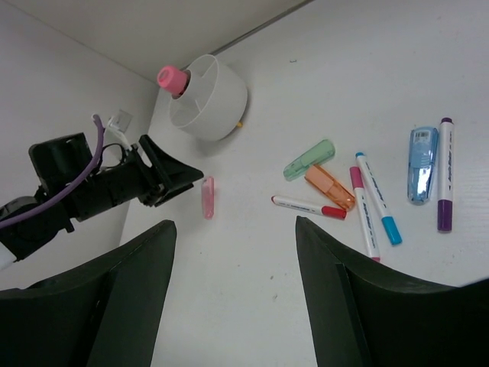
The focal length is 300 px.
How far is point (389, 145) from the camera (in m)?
0.368
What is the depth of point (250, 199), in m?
0.509
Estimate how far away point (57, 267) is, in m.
0.736
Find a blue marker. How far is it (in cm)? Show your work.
Position in the image: (387, 221)
Endpoints: (358, 153), (398, 244)
Span in pixels = sqrt((398 - 358)^2 + (244 - 153)^2) = 99 px
Real span ≈ 12.2 cm
Distance = focal length * real span / span in pixels = 300 * 12.2 / 99 = 37.0 cm
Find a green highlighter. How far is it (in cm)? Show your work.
Position in the image: (322, 152)
Endpoints: (285, 177), (332, 145)
Span in pixels = sqrt((332 - 285)^2 + (177 - 145)^2) = 57 px
Real span ≈ 8.5 cm
Distance = focal length * real span / span in pixels = 300 * 8.5 / 57 = 44.7 cm
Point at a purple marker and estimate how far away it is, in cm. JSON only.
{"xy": [445, 157], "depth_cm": 31.4}
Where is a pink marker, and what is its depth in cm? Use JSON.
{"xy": [365, 218], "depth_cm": 35.8}
